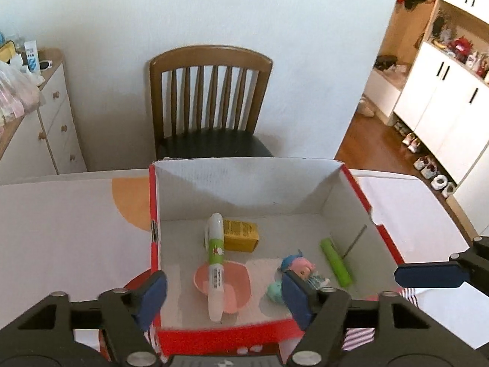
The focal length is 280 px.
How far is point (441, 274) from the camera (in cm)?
14.1
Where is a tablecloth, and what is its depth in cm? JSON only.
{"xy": [20, 229], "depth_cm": 35.5}
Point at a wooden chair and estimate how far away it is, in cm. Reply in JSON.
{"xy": [211, 101], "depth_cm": 105.2}
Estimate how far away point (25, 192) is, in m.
0.396
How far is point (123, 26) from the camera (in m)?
0.751
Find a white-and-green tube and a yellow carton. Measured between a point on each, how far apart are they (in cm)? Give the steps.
White-and-green tube: at (215, 259), depth ≈ 32.7 cm
Yellow carton: at (240, 235), depth ≈ 37.1 cm
Difference in the image plane ≈ 4.0 cm
Depth difference = 37.1 − 32.7 = 4.4 cm
Straight-line distance = √(difference in the image plane² + depth difference²) = √(4.0² + 4.4²) = 5.9 cm
